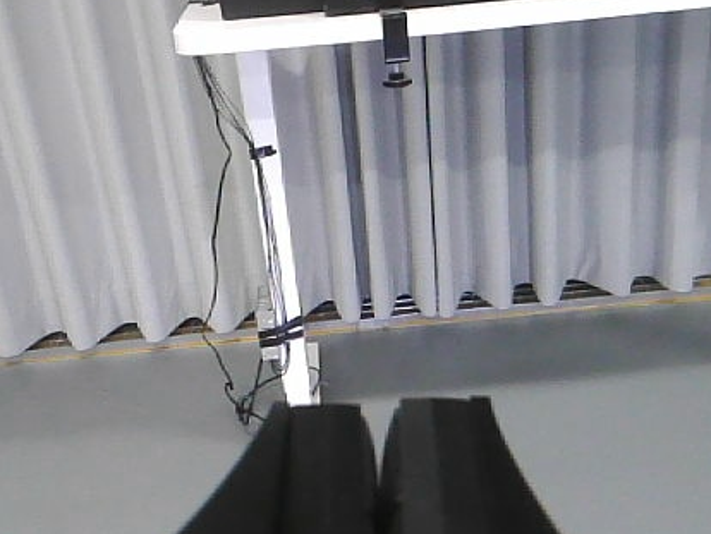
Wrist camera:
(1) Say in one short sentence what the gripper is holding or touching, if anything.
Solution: The gripper is not holding or touching anything.
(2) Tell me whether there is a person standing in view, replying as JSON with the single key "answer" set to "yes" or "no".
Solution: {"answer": "no"}
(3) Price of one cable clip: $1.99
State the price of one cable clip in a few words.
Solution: $1.99
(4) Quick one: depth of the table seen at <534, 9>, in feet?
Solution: 3.3
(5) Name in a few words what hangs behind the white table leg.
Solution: A pale grey curtain.
